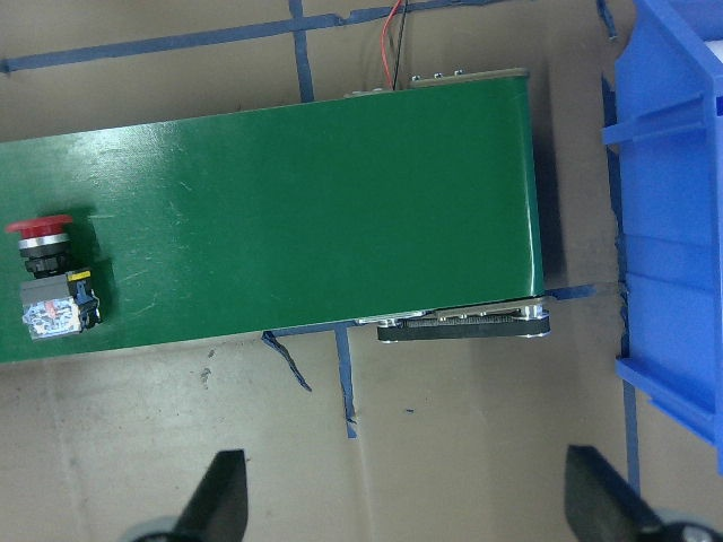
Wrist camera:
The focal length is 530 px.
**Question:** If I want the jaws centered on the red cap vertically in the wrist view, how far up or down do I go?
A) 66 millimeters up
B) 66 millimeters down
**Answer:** A

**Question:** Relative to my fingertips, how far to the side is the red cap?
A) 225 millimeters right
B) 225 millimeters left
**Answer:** B

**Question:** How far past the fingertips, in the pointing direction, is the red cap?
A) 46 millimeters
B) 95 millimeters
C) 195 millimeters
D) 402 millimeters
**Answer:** C

